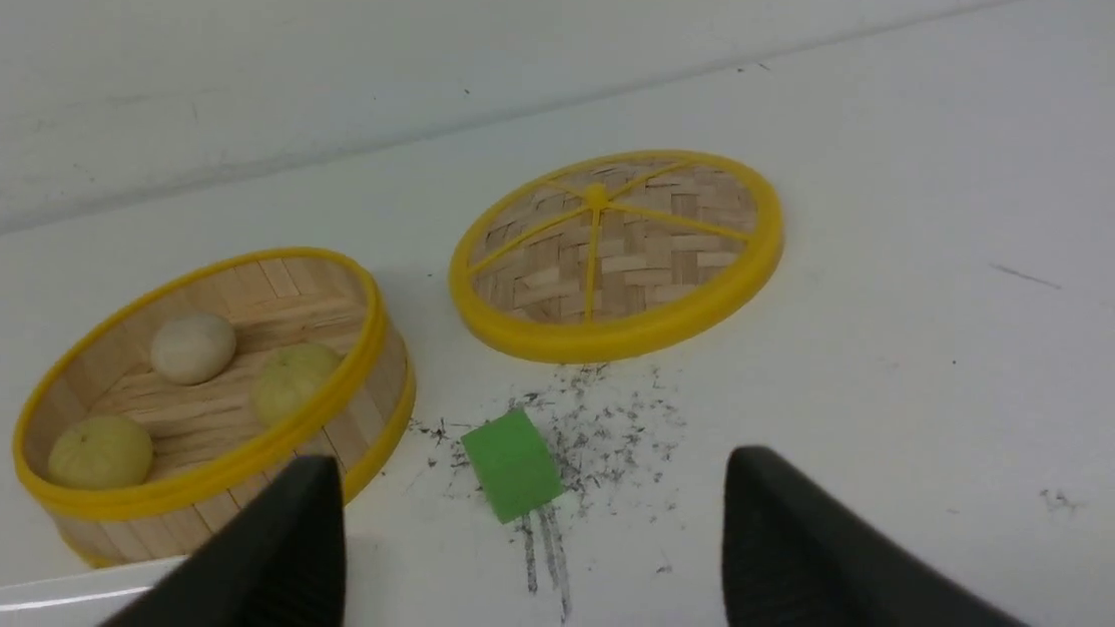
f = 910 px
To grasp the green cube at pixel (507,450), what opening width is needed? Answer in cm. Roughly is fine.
Roughly 4 cm.
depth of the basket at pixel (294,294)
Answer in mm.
Roughly 622 mm.
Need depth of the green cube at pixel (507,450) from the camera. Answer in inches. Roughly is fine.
Roughly 17 in.
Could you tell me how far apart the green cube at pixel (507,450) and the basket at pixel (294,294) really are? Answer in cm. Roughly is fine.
Roughly 25 cm.
